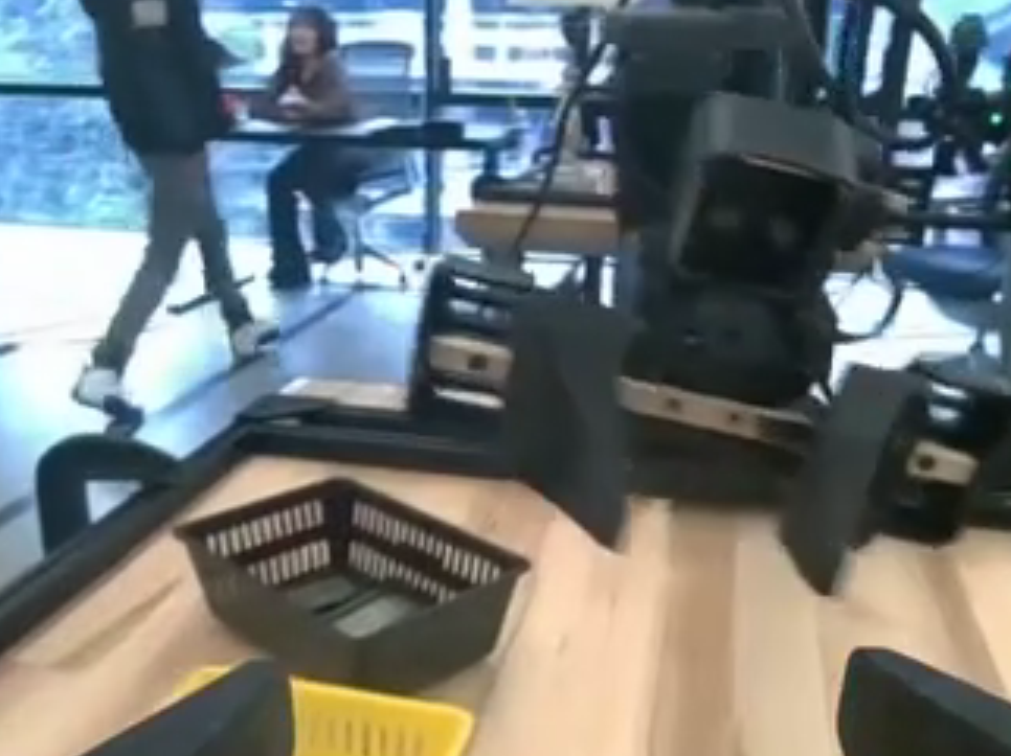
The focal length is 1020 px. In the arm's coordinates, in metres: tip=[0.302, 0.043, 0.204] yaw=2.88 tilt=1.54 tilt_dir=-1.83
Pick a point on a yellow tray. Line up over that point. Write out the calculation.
Yellow tray: at (378, 748)
Spot straight below the gripper: below the picture
Offset right in the picture ~ -0.049 m
Offset up in the picture ~ 0.234 m
Picture right, in the arm's axes = (cos(yaw), sin(yaw)) = (cos(2.88), sin(2.88)) = (-0.966, 0.259)
Picture up, in the arm's axes = (-sin(yaw), cos(yaw)) = (-0.259, -0.966)
Move = offset right * picture right + offset up * picture up = -0.049 * (-0.966, 0.259) + 0.234 * (-0.259, -0.966) = (-0.013, -0.239) m
Goal = tip + move = (0.302, 0.043) + (-0.013, -0.239) = (0.289, -0.196) m
Distance to move = sqrt((-0.013)**2 + (-0.239)**2) = 0.239 m
Lined up to begin with (within 0.02 m)? 0.239 >= 0.02, so no
